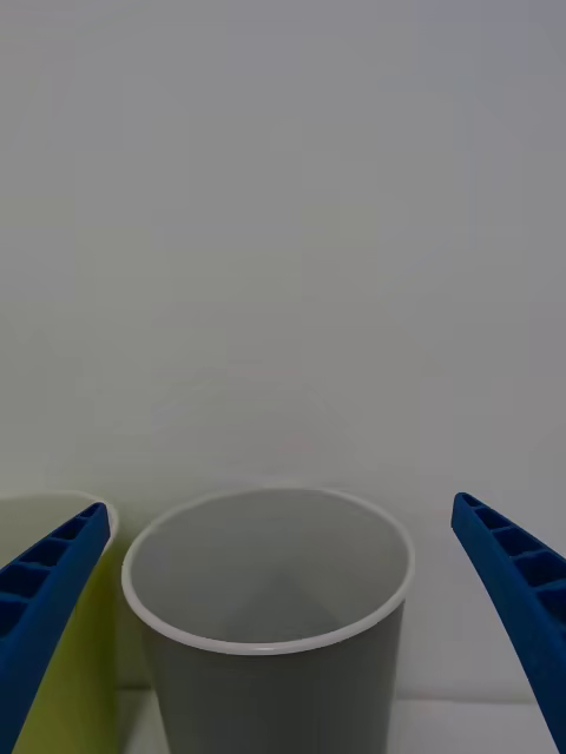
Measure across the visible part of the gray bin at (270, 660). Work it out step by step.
True size ~ 16.2 cm
Edge pixels: (142, 621), (401, 621)
Apparent size = 401 - 142 = 259 px
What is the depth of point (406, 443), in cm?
42.1
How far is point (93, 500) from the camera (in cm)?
44.0
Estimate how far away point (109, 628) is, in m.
0.372
